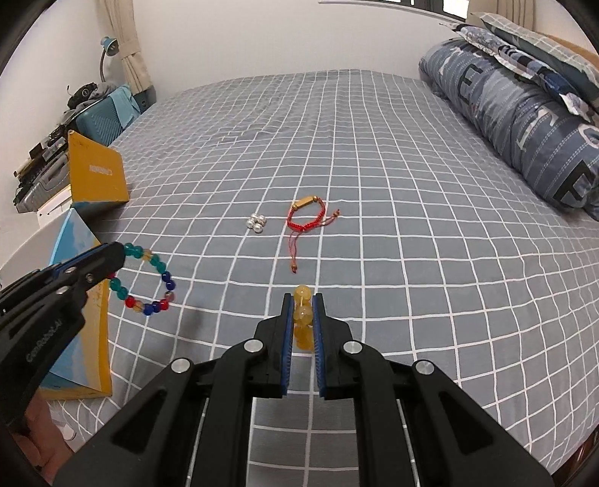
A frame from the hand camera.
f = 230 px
- the point at (160, 212) depth beyond the point at (199, 378): 29.8cm.
- the point at (372, 66) z distance from camera: 81.1cm.
- farther one between the point at (110, 247) and the point at (260, 281): The point at (260, 281).
- closest to lens, the point at (390, 202) or the point at (451, 284): The point at (451, 284).
- the point at (199, 378) to the point at (390, 202) dist: 33.1cm.
